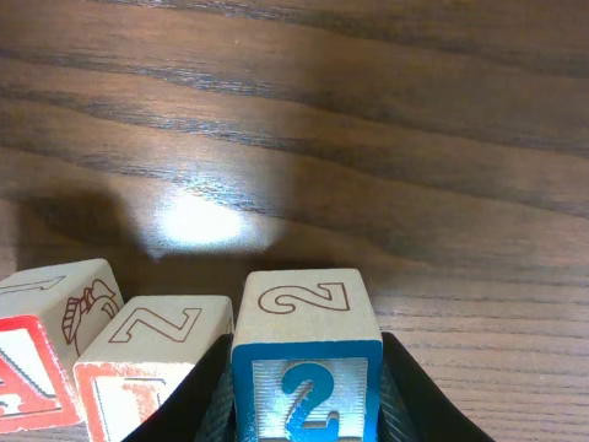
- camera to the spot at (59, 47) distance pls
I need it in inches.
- 3.8 inches, roughly.
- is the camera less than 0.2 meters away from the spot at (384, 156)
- yes
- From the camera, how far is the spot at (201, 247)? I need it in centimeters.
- 11.1 centimeters, roughly.
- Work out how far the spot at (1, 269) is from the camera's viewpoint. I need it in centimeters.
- Somewhere near 11.7 centimeters.
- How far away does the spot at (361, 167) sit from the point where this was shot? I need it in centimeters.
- It's roughly 10.2 centimeters from the lens.
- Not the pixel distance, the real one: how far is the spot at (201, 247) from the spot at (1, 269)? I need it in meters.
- Around 0.061 meters.
